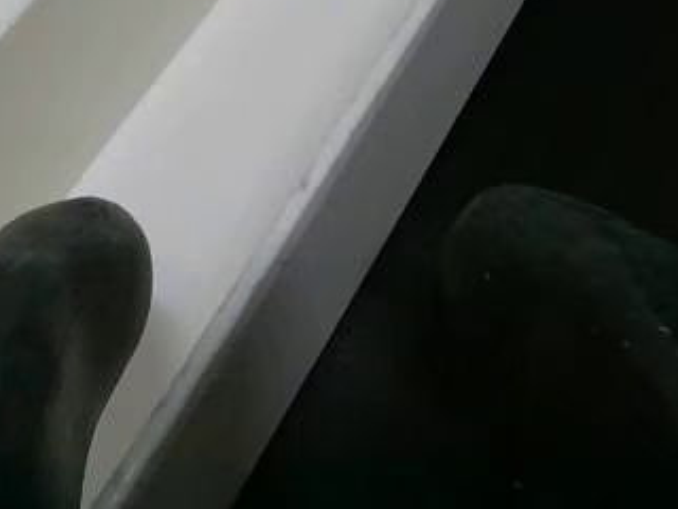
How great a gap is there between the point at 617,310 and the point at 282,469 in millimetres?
52

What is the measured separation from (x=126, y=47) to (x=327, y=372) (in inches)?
2.66

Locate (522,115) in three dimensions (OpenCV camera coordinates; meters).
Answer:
(0.026, -0.020, 0.128)

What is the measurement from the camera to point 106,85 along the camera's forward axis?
0.466ft

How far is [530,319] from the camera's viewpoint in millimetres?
82

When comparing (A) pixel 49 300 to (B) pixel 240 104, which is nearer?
(A) pixel 49 300

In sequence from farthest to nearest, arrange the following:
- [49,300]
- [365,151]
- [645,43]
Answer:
1. [645,43]
2. [365,151]
3. [49,300]

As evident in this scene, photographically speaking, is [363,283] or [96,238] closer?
[96,238]

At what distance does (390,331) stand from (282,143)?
0.04 m

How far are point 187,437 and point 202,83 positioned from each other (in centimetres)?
8.2

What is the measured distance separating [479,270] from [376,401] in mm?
27

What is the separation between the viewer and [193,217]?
0.14 metres

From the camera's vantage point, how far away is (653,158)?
122mm

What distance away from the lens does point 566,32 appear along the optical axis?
0.13m

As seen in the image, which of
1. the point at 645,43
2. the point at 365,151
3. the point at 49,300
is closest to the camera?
the point at 49,300

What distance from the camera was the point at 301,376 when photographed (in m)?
0.11

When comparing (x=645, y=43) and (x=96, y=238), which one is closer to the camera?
(x=96, y=238)

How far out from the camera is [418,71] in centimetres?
10.8

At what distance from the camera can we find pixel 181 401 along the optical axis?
0.08 meters

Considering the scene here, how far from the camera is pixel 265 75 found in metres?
0.15

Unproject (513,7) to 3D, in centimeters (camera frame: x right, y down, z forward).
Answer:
(2.7, -3.8, 13.5)

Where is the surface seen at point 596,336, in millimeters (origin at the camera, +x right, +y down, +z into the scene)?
(20, 6, 73)

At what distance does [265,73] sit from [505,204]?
0.228ft
